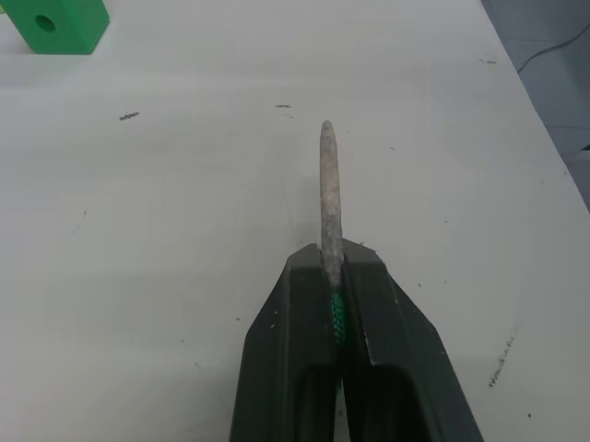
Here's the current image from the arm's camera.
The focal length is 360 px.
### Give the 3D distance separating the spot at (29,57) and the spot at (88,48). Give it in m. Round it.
About 0.03 meters.

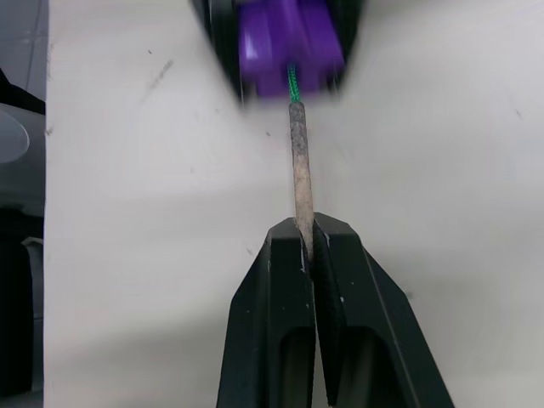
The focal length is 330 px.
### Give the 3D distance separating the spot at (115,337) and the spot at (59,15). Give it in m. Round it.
About 0.13 meters.

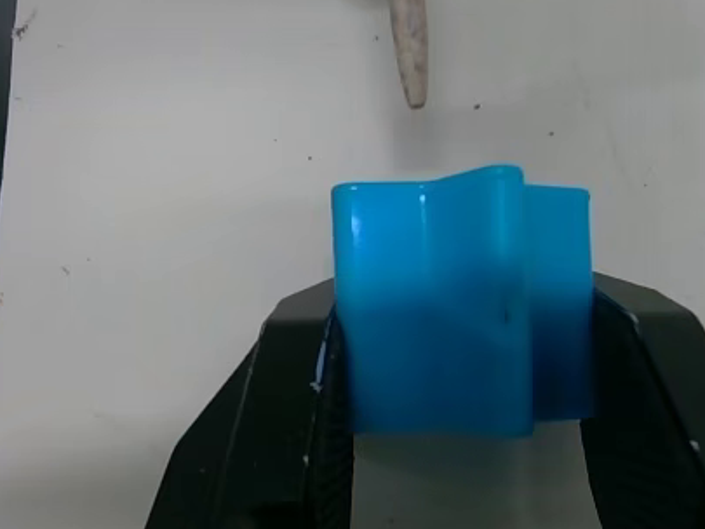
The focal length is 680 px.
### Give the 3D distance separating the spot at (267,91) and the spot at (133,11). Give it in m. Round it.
About 0.03 meters.

